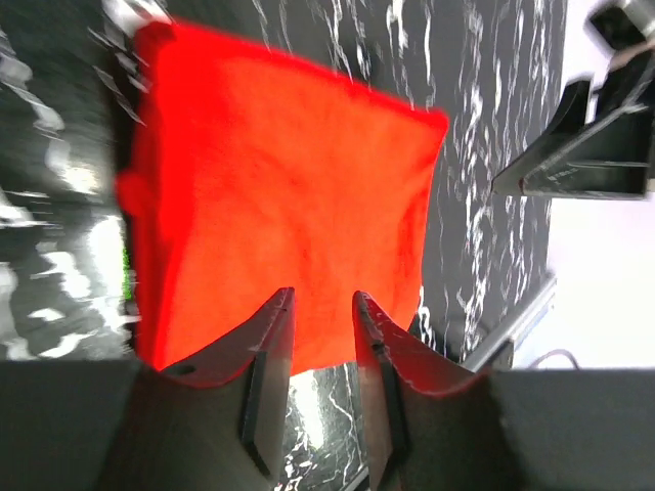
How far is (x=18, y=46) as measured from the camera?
17.6cm

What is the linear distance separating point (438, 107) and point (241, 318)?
0.287 metres

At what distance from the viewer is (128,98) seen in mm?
210

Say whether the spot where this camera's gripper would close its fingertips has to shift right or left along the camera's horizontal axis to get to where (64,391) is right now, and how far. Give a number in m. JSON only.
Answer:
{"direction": "left", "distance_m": 0.020}

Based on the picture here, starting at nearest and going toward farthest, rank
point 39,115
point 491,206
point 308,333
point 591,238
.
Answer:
point 39,115, point 308,333, point 491,206, point 591,238

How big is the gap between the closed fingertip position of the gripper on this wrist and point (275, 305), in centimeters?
2.9

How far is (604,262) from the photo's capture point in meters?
0.722

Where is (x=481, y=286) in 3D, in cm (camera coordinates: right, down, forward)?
(21.6, 5.3, 56.4)

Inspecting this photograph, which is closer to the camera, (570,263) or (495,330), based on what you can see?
(495,330)

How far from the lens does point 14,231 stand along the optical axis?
7.46 inches

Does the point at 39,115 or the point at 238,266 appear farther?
the point at 238,266

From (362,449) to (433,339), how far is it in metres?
0.157

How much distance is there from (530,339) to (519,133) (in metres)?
0.426

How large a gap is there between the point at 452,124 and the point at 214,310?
31.9 centimetres

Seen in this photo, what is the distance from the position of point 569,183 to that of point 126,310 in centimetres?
30.3

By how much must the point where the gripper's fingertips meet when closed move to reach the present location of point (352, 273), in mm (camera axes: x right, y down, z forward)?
(22, 1, 191)

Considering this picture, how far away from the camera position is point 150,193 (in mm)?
215

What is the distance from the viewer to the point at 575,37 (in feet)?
1.953

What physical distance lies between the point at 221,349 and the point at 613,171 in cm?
29.9

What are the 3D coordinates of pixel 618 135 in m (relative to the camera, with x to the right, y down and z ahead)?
(0.197, -0.077, 0.268)

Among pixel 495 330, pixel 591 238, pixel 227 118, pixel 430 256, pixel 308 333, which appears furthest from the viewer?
pixel 591 238

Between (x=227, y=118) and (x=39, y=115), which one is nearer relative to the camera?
(x=39, y=115)

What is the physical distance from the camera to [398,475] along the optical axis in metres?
0.070

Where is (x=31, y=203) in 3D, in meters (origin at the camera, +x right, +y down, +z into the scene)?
(-0.145, -0.022, 0.191)

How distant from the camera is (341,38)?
0.298 m

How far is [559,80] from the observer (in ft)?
1.958

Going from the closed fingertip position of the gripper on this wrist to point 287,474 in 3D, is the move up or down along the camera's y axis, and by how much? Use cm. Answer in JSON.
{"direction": "down", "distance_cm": 18.9}
